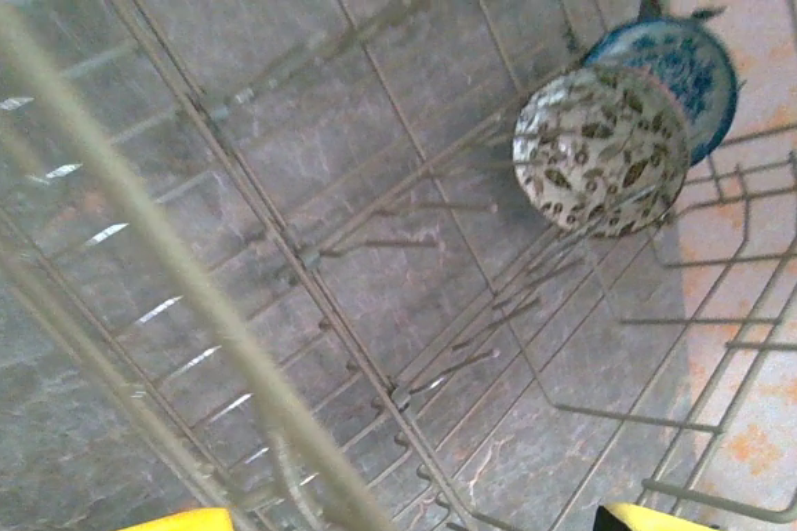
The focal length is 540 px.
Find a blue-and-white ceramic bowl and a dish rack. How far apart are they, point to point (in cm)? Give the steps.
Blue-and-white ceramic bowl: at (676, 48), depth ≈ 37.4 cm
Dish rack: at (488, 364), depth ≈ 42.4 cm
Offset across the image ≈ 25.4 cm
Depth offset = 42.4 - 37.4 = 5.0 cm
Total distance = sqrt(offset across the image^2 + depth offset^2) = sqrt(25.4^2 + 5.0^2) = 25.9 cm
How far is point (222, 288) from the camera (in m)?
0.312
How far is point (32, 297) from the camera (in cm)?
25.3
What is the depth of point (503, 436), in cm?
43.3
